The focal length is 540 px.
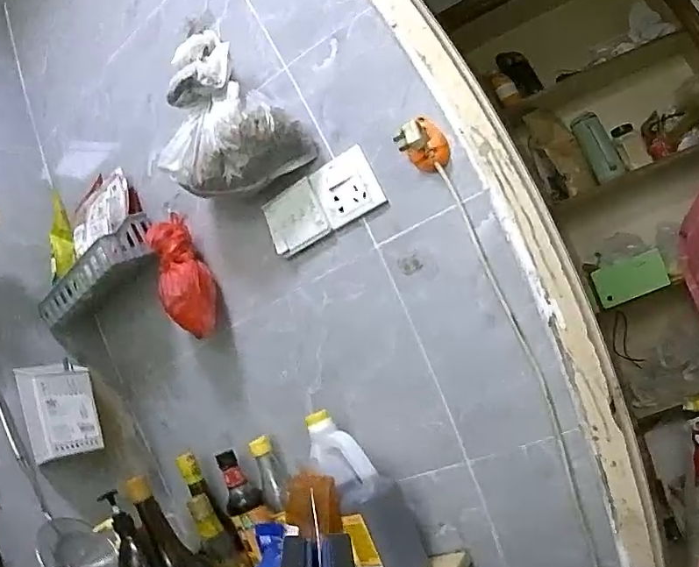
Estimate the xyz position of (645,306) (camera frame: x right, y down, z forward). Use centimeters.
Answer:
(99.8, 2.4, 163.3)

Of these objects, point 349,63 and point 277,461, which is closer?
point 349,63

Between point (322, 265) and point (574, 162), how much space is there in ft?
4.481

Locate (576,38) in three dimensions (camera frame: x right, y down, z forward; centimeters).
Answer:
(84.2, -96.0, 175.5)

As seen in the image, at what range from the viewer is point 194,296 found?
2.471 feet

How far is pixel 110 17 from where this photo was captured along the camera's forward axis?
90.4cm

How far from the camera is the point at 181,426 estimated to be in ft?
2.860

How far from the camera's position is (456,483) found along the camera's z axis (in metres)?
0.656

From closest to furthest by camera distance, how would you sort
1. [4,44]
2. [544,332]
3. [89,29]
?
[544,332] → [89,29] → [4,44]

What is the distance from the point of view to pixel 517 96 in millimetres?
1790

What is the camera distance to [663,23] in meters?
1.510

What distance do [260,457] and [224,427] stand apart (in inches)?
4.05

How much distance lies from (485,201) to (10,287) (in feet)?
2.623

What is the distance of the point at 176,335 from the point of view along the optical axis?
86.4 cm

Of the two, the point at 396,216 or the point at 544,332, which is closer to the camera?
the point at 544,332

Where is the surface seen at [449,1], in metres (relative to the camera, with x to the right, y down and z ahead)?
(0.384, -1.087, 1.820)

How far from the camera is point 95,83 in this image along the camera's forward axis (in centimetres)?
92.9

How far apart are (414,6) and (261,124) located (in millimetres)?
263

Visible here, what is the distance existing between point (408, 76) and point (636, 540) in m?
0.649

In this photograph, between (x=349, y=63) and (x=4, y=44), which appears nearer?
(x=349, y=63)

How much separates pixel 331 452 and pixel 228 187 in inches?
14.68

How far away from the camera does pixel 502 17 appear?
5.960 feet

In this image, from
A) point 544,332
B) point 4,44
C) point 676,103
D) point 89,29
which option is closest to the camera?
point 544,332
